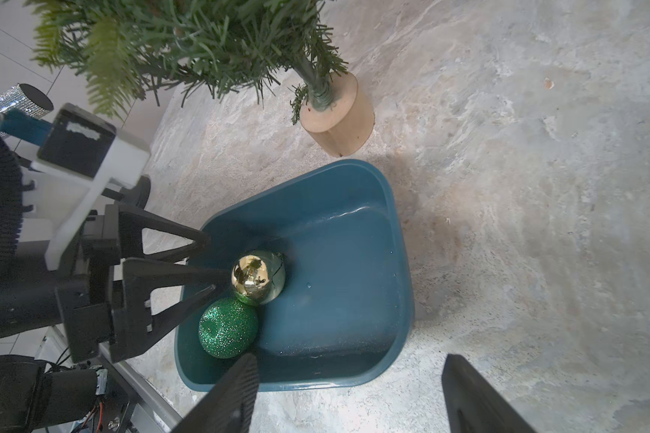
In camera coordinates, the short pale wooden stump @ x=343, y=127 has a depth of 10.9 in.
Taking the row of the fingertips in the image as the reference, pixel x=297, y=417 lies below it.
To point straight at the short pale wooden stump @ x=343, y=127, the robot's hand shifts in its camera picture up.
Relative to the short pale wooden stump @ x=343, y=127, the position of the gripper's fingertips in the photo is lower.
